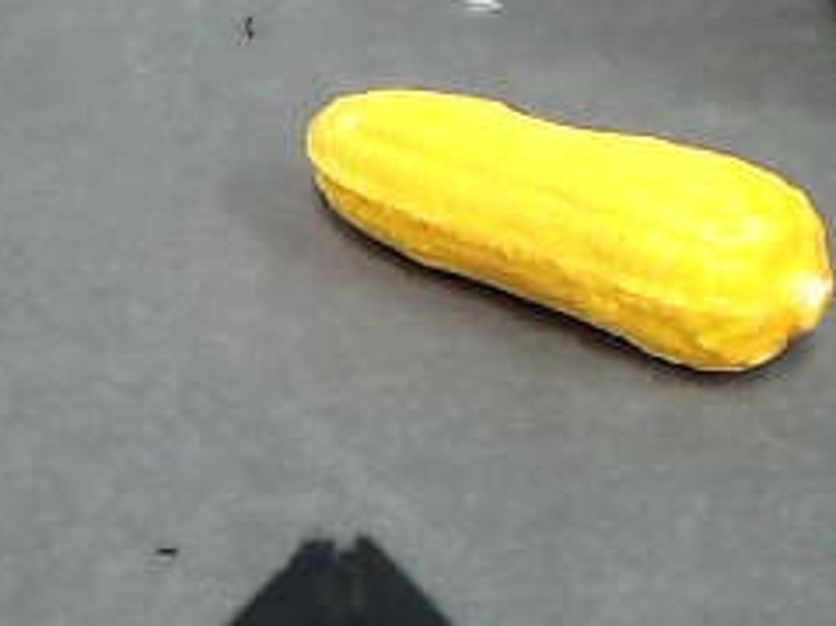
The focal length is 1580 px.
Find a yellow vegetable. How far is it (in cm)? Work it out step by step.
Location: (680, 250)
Edges: (535, 299), (600, 134)
Size in pixels = sqrt((600 - 535)^2 + (299 - 134)^2) = 177 px
True size: about 4.0 cm
Depth = focal length * true size / size in pixels = 1580 * 4.0 / 177 = 35.7 cm
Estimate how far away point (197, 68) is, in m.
0.50
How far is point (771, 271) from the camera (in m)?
0.33
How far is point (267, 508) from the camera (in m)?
0.32
